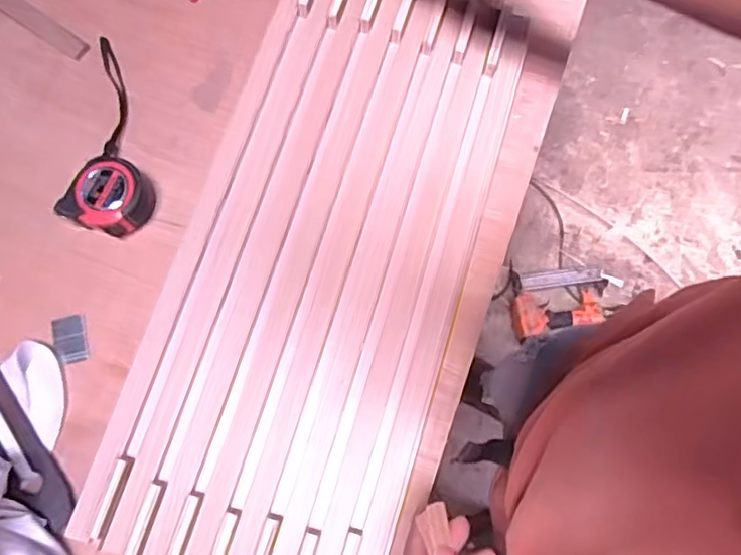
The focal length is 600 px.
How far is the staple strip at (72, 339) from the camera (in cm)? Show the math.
Endpoints: (70, 315), (70, 364)
Real span ≈ 4.4 cm
Apparent span = 364 − 315 = 49 px
Distance = focal length × real span / apparent span = 600 × 4.4 / 49 = 53.9 cm
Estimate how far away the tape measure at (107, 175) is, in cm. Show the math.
Endpoints: (106, 38), (57, 215)
Real span ≈ 17.3 cm
Apparent span = √((106 − 57)² + (215 − 38)²) = 184 px
Distance = focal length × real span / apparent span = 600 × 17.3 / 184 = 56.4 cm
